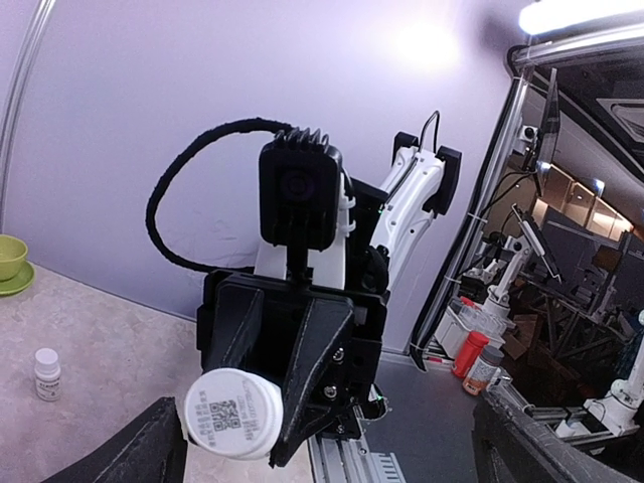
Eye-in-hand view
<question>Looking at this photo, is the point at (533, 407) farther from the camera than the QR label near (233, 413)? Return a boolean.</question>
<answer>true</answer>
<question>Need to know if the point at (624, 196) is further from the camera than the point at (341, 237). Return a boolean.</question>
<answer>true</answer>
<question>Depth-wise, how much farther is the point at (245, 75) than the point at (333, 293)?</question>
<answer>40.3 cm farther.</answer>
